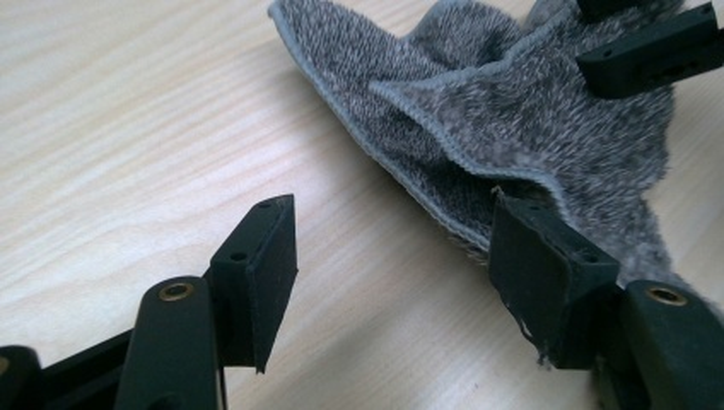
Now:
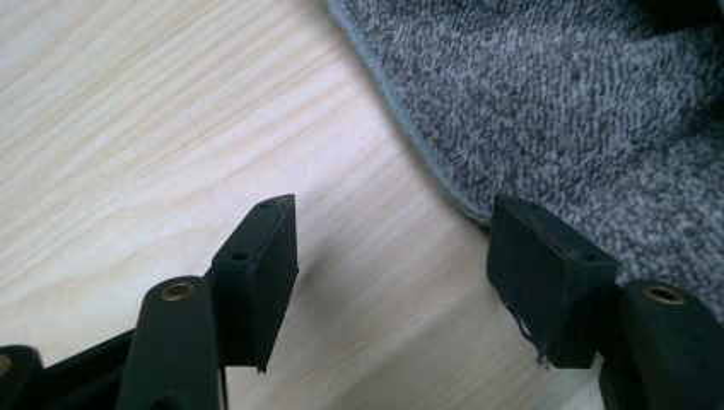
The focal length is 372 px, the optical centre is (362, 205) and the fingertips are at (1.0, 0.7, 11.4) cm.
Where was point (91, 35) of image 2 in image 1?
[95, 78]
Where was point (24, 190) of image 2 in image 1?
[23, 204]
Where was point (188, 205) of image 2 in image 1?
[183, 226]
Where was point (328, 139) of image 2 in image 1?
[302, 182]
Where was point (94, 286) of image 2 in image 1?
[94, 290]
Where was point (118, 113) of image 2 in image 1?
[120, 146]
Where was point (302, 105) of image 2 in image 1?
[281, 155]
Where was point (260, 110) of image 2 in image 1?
[248, 155]
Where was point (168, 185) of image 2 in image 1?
[165, 209]
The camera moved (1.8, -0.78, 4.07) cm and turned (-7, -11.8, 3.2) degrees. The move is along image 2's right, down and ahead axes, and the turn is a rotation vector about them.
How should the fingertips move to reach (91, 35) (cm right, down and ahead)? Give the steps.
Same point in image 1: (95, 78)
Lens distortion: small
Without the rotation = (95, 78) rotated by (7, 11.8, -3.2) degrees = (182, 56)
Disparity in x = 182 - 91 = 91 px
Pixels from centre = 182 - 362 = -180 px
Depth = (focal length * move right - pixels from centre * move ahead) / disparity = (372 * 1.8 - (-180) * 4.07) / 91 = (669.6 - (-732.6)) / 91 = 1402.2 / 91 = 15.4 cm
Right of the camera: about -11.4 cm
Down from the camera: about -7.1 cm
Offset = (right, down, depth) - fingertips = (-11.4, -7.1, 15.4) - (1.0, 0.7, 11.4) = (-12.4, -7.8, 4.0) cm
Between the fingers? no
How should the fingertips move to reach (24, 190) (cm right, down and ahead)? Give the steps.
Same point in image 1: (23, 204)
Lens distortion: small
Without the rotation = (23, 204) rotated by (7, 11.8, -3.2) degrees = (141, 176)
Disparity in x = 141 - 24 = 117 px
Pixels from centre = 141 - 362 = -221 px
Depth = (focal length * move right - pixels from centre * move ahead) / disparity = (372 * 1.8 - (-221) * 4.07) / 117 = (669.6 - (-899.47)) / 117 = 1569.07 / 117 = 13.4 cm
Right of the camera = (x - centre x) * depth / focal length = (24 - 362) * 13.4 / 372 = -12.2 cm
Down from the camera = (y - centre y) * depth / focal length = (190 - 205) * 13.4 / 372 = -0.5 cm
Offset = (right, down, depth) - fingertips = (-12.2, -0.5, 13.4) - (1.0, 0.7, 11.4) = (-13.2, -1.2, 2.0) cm
Between the fingers? no
